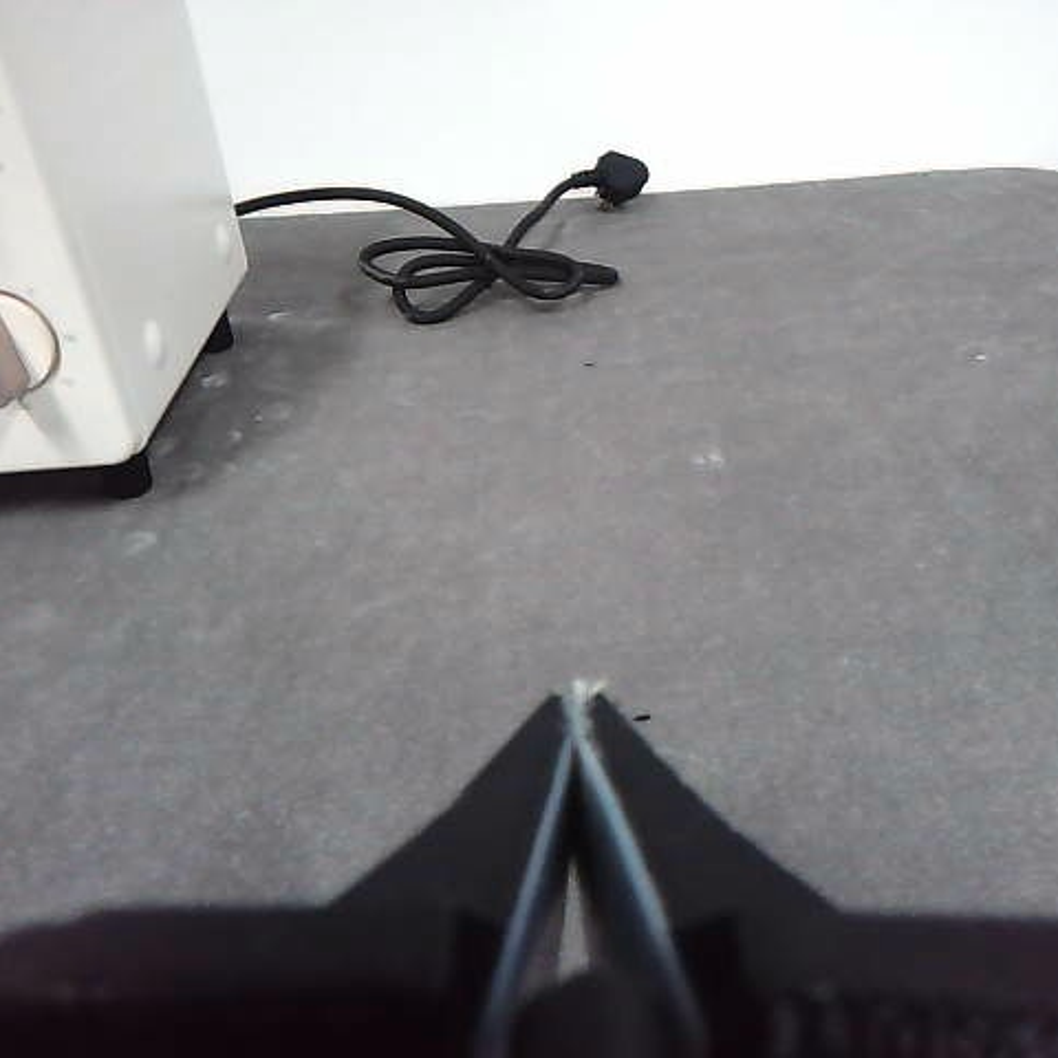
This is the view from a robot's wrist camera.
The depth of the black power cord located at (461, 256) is 56.9 centimetres.
